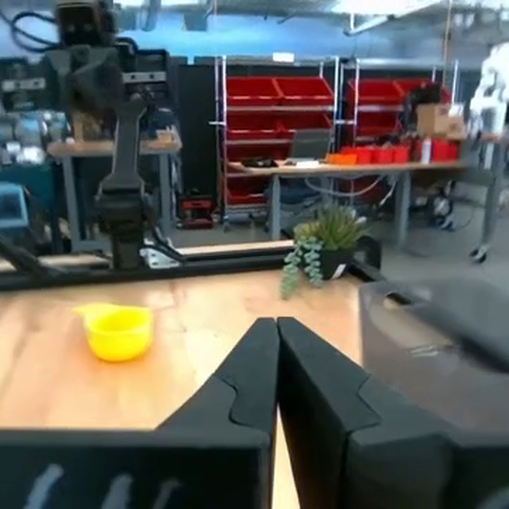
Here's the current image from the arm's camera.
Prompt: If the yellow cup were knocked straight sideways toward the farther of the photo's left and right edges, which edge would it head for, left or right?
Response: right

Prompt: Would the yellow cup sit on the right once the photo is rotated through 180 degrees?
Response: yes

